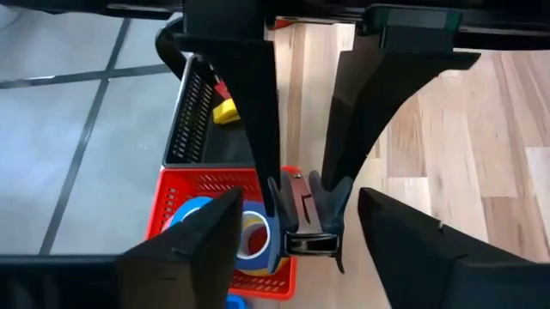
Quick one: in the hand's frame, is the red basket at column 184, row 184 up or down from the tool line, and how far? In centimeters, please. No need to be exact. Down 8 centimeters
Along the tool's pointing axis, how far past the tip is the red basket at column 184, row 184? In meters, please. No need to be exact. Approximately 0.19 meters
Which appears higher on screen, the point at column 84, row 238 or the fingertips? The fingertips
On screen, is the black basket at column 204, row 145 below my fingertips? No
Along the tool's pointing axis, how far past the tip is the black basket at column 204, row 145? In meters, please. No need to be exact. Approximately 0.24 meters
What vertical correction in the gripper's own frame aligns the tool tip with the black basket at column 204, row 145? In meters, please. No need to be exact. Down 0.05 meters
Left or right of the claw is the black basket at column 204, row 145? Left
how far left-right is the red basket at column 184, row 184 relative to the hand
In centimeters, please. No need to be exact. Left 12 centimeters
